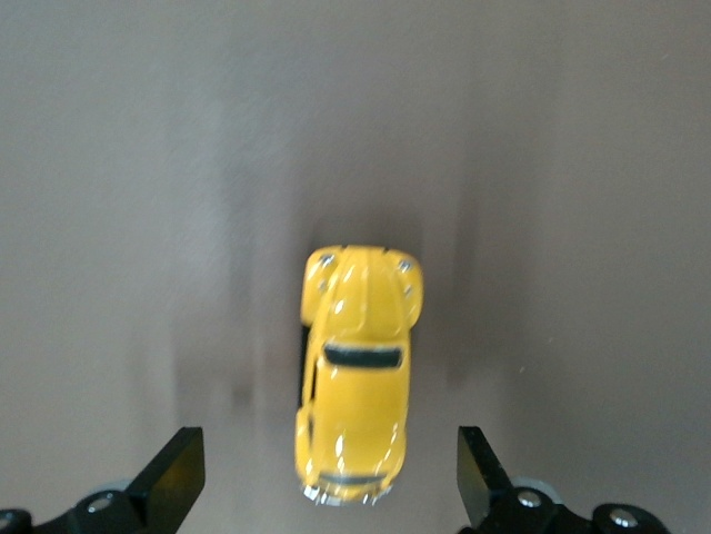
### Horizontal alignment with the yellow beetle car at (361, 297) requires moving which way, left or right? Reply in plain English.
From what I can see, right.

